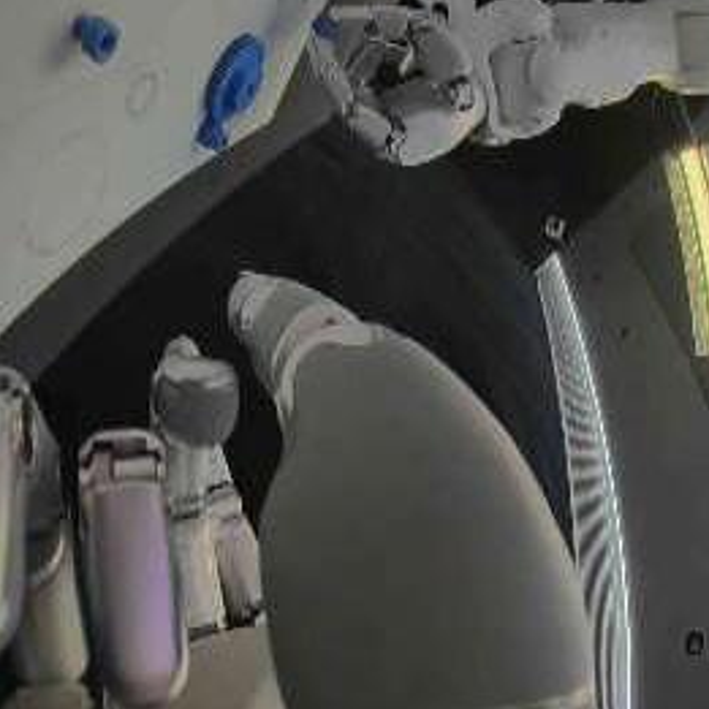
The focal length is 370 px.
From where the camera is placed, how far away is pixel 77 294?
8.88 inches

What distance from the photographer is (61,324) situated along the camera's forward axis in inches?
8.74

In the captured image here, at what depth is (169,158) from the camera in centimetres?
24.5

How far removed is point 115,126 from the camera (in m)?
0.163

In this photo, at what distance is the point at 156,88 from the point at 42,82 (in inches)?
3.45

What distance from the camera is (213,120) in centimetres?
25.4

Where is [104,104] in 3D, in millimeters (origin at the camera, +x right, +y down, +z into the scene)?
(-122, -108, 145)

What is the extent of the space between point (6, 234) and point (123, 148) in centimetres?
8.5

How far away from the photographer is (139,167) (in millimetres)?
213

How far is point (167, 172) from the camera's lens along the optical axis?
253 mm

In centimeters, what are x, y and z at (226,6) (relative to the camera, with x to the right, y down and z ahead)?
(-7.2, -18.1, 18.8)

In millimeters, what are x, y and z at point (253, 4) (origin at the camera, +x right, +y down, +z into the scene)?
(-61, -202, 213)

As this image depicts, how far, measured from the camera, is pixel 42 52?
0.091 metres

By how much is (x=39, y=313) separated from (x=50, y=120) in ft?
0.408

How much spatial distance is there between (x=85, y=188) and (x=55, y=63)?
79 millimetres

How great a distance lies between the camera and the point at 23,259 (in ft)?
0.467
